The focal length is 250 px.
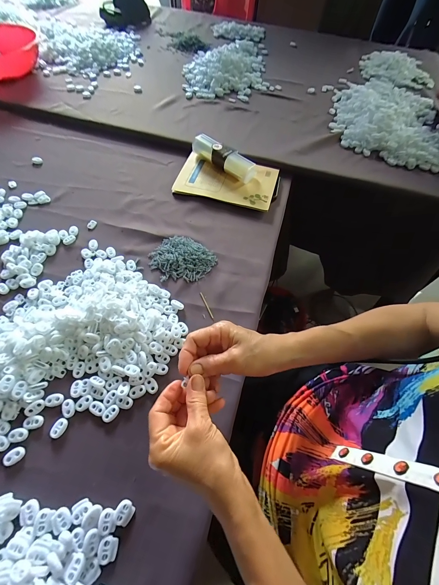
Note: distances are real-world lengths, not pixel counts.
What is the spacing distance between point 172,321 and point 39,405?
0.202 m

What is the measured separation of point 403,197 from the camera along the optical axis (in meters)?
0.557

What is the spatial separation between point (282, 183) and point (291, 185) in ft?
0.118

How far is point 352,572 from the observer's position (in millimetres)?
188

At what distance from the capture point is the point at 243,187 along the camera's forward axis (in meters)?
0.537

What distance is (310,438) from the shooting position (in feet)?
0.951

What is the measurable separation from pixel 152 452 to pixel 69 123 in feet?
2.646

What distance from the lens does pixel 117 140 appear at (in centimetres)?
62.6

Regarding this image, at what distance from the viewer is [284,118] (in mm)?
685

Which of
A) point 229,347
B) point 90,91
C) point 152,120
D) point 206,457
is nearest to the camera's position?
point 206,457

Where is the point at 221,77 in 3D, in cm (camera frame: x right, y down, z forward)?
(0.5, -64.5, 75.1)

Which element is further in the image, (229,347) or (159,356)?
(159,356)

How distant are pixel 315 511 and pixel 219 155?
60.8cm

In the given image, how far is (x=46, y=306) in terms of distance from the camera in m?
0.395

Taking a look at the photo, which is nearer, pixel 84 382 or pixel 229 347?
pixel 229 347

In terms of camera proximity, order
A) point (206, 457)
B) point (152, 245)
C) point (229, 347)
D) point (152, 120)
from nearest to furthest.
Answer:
point (206, 457)
point (229, 347)
point (152, 245)
point (152, 120)

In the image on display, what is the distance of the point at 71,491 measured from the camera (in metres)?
0.290

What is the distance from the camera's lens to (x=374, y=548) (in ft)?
0.604

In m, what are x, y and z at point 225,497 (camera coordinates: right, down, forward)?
(0.005, 0.170, 0.208)

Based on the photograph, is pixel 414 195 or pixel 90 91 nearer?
pixel 414 195

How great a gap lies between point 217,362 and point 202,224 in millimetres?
316

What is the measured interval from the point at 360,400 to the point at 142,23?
1.491 metres

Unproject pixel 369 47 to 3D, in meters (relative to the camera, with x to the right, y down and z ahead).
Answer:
(0.566, -0.927, 0.950)
